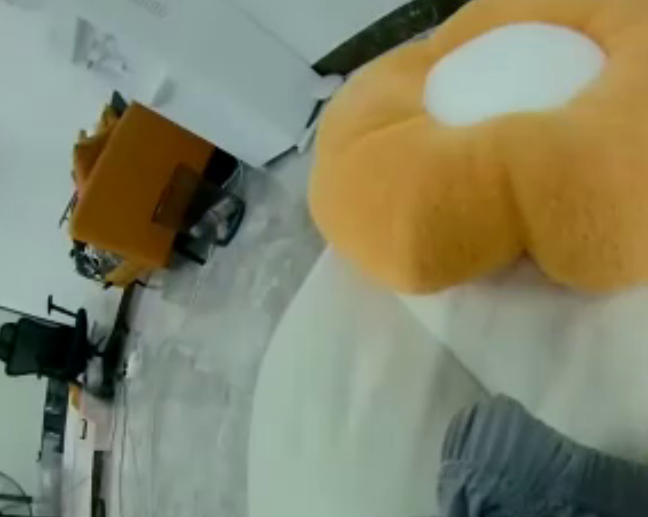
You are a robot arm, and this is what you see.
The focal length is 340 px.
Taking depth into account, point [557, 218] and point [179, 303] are 177 cm apart.
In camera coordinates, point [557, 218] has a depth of 12 cm.
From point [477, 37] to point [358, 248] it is 17 cm.
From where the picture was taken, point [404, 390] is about 19 cm away.
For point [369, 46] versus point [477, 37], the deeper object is point [369, 46].
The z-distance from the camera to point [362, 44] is 102 cm.
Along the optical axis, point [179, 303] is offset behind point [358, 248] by 152 cm.
